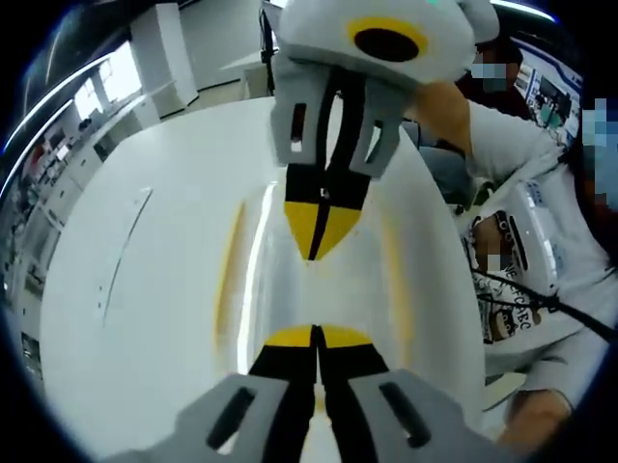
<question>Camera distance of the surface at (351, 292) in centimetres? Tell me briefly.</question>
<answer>The surface at (351, 292) sits about 21.1 cm away.</answer>
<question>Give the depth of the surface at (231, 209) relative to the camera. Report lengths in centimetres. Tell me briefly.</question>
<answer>Somewhere near 28.4 cm.</answer>
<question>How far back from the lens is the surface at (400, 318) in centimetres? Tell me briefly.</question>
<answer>Approximately 19.0 cm.</answer>
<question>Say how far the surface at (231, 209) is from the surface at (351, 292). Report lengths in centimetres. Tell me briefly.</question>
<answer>I'd say 20.4 cm.</answer>
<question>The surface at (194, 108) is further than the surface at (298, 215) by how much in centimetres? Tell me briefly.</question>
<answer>Close to 262.0 cm.</answer>
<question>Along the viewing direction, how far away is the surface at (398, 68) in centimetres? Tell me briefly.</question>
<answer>It's 6.8 cm away.</answer>
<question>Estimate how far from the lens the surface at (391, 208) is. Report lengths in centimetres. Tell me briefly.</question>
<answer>The camera is 27.4 cm from the surface at (391, 208).</answer>
